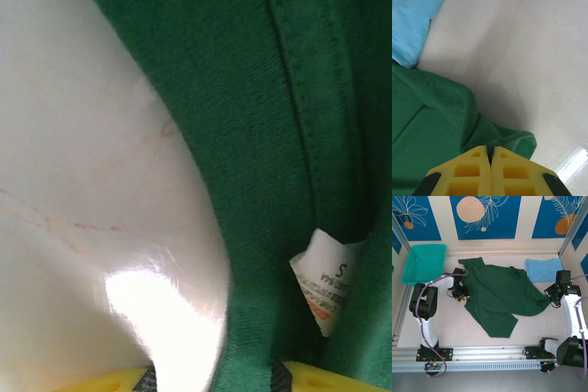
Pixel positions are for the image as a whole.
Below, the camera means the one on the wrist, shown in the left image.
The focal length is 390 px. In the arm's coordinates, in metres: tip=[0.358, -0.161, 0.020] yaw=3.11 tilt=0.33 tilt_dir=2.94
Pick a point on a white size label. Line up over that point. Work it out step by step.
White size label: at (331, 281)
Going straight down, the gripper lands at: (210, 377)
Error right in the image ≈ 0.023 m
Error up in the image ≈ 0.029 m
Image right, in the arm's axes = (cos(yaw), sin(yaw)) = (cos(3.11), sin(3.11)) = (-1.000, 0.032)
Image up, in the arm's axes = (-sin(yaw), cos(yaw)) = (-0.032, -1.000)
Move = error right * image right + error up * image up = 0.023 * (-1.000, 0.032) + 0.029 * (-0.032, -1.000) = (-0.024, -0.028) m
New position = tip + move = (0.358, -0.161) + (-0.024, -0.028) = (0.334, -0.189) m
Distance to move = sqrt((-0.024)^2 + (-0.028)^2) = 0.037 m
Lined up before the move (within 0.02 m)? 0.037 >= 0.02, so no
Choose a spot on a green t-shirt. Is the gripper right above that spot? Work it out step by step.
Green t-shirt: at (385, 146)
Going straight down, the gripper lands at: (210, 377)
Error right in the image ≈ 0.032 m
Error up in the image ≈ 0.055 m
Image right, in the arm's axes = (cos(yaw), sin(yaw)) = (cos(3.11), sin(3.11)) = (-1.000, 0.032)
Image up, in the arm's axes = (-sin(yaw), cos(yaw)) = (-0.032, -1.000)
Move = error right * image right + error up * image up = 0.032 * (-1.000, 0.032) + 0.055 * (-0.032, -1.000) = (-0.034, -0.054) m
New position = tip + move = (0.358, -0.161) + (-0.034, -0.054) = (0.324, -0.215) m
Distance to move = sqrt((-0.034)^2 + (-0.054)^2) = 0.064 m
Lined up (within 0.02 m)? 0.064 >= 0.02, so no
